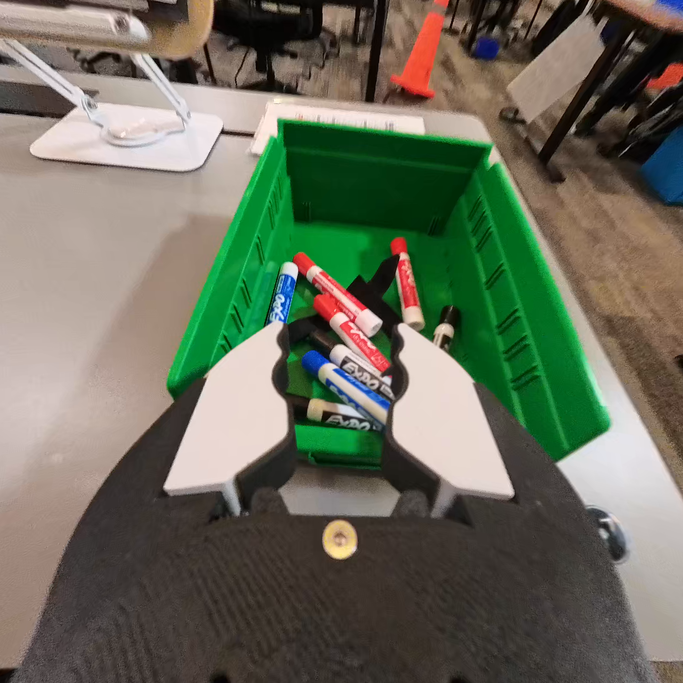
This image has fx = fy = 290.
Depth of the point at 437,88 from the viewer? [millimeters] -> 2557 mm
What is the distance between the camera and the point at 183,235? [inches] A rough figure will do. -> 13 in
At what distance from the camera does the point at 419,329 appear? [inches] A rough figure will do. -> 11 in
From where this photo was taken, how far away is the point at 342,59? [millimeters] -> 2772 mm
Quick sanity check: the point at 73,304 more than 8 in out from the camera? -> yes
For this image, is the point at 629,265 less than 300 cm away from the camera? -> yes
